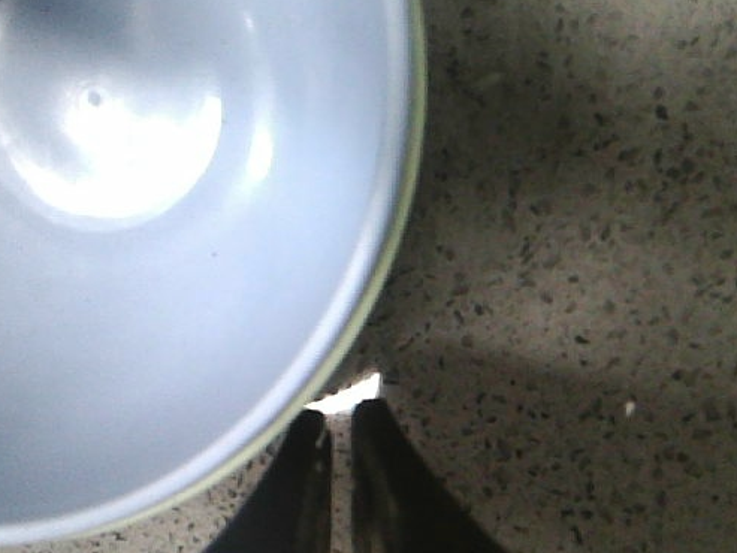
**Depth of the spot at (465, 365) from the viewer?
[A] 15.2 centimeters
[B] 29.6 centimeters
[C] 57.6 centimeters
[D] 112.3 centimeters**
[A] 15.2 centimeters

**Let me check the distance from the spot at (377, 474) to the spot at (377, 218).
[A] 1.9 centimeters
[B] 6.1 centimeters
[C] 3.4 centimeters
[D] 11.1 centimeters**
[C] 3.4 centimeters

**Which of these two is further from the camera: the spot at (133, 156), the spot at (331, 345)?
[A] the spot at (331, 345)
[B] the spot at (133, 156)**
[B] the spot at (133, 156)

**Has the spot at (377, 474) got more than 20 centimeters of space between it and the camera?
[A] Yes
[B] No**
[B] No

